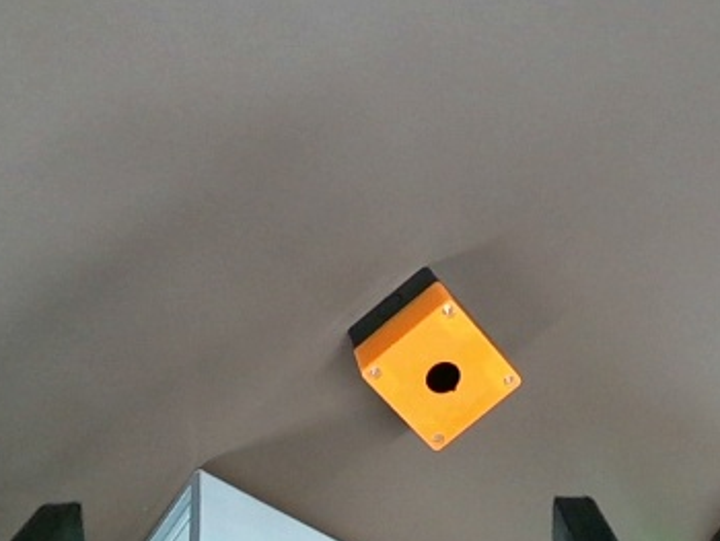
- Checking: how far is point (11,97) from my camera right now (centimetres)?
- The camera is 45.8 cm from point (11,97).
- How far away does point (482,317) sit from the point where this was shot (centimetres)?
- The depth is 55.2 cm.
- How far apart are point (68,336) and point (101,231) in real space, point to point (centimetres)?
- I'd say 7.4 cm.
- the depth at point (101,231) (centimetres)?
- It's roughly 49.3 cm from the lens.
- How far back from the lens is point (68,336) (centimetres)?
- I'd estimate 51.2 cm.
- Say the depth of point (62,29). Give it in centimetres.
- Depth: 44.9 cm.
